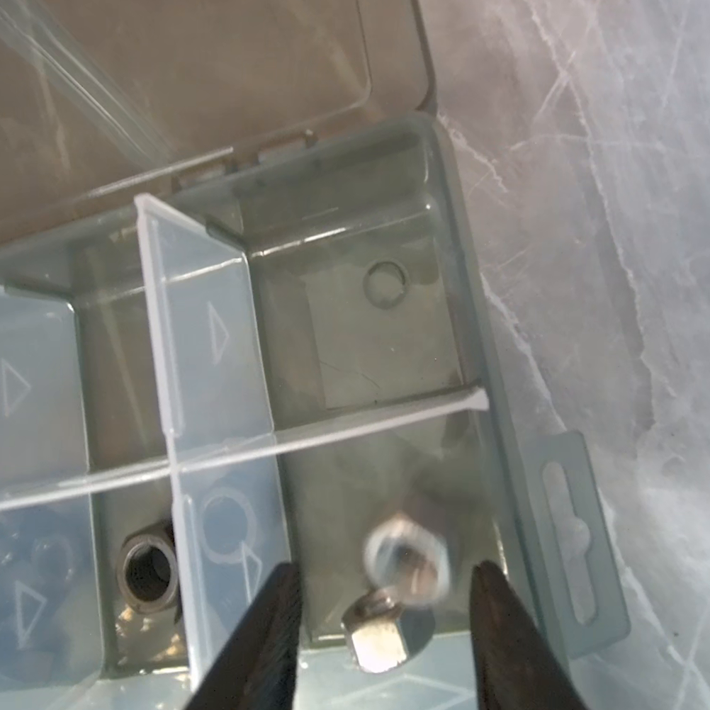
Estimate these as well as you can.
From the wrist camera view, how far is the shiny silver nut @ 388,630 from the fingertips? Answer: 4.2 centimeters.
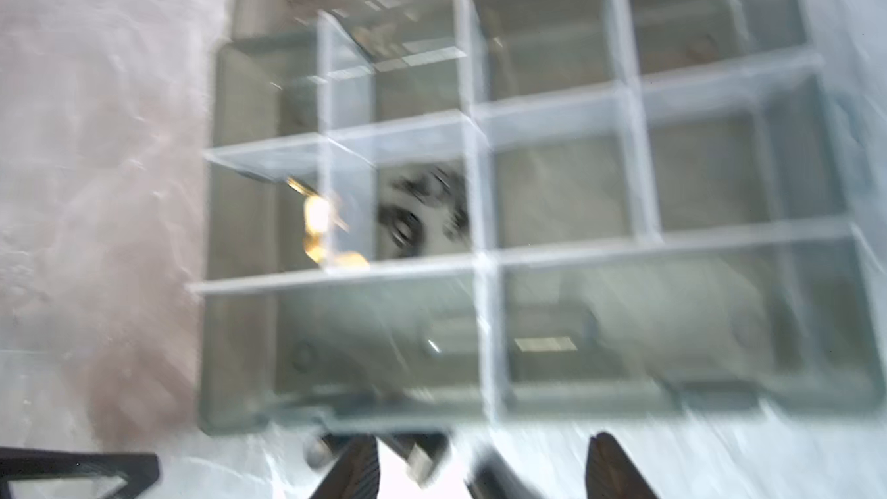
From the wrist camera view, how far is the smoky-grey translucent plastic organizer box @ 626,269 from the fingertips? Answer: 15.7 centimeters.
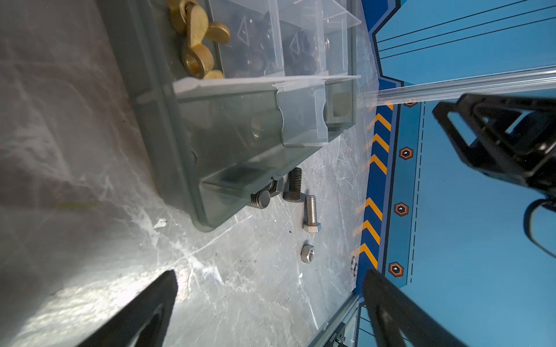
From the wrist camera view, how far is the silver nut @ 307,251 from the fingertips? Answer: 22.3 centimeters.
